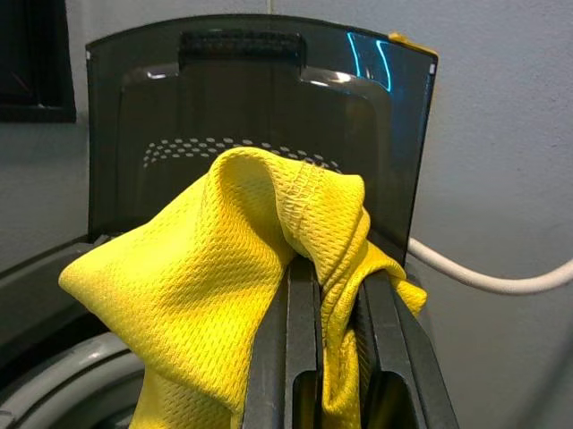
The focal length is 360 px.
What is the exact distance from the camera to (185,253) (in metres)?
0.09

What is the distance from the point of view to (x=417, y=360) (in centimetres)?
6.8

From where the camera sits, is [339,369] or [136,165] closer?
[339,369]

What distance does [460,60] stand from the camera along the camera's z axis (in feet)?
1.51

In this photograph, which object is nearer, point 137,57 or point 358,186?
point 358,186

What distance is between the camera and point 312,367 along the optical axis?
0.217 feet

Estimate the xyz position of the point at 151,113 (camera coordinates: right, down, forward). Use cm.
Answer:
(-16.6, -11.9, 44.6)

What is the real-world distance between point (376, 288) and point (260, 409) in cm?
3.5

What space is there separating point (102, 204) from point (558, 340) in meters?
0.68

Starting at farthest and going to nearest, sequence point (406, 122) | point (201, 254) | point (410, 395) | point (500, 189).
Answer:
point (500, 189), point (406, 122), point (201, 254), point (410, 395)

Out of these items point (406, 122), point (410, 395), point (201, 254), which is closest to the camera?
point (410, 395)

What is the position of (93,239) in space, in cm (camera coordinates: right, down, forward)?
(-27.0, 4.0, 50.5)

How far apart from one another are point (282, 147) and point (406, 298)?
1.116 feet

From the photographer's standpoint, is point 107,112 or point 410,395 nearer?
point 410,395

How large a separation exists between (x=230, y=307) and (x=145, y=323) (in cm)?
2.0

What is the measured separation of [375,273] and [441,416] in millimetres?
31

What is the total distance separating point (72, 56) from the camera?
62.2cm

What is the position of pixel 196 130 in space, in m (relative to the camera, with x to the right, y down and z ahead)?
(-0.109, -0.096, 0.437)

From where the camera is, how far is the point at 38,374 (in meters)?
0.38

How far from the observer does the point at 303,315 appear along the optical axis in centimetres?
7.5

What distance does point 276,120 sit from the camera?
1.346ft

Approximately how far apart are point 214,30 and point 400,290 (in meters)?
0.38

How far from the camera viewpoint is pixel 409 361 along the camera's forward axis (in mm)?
68
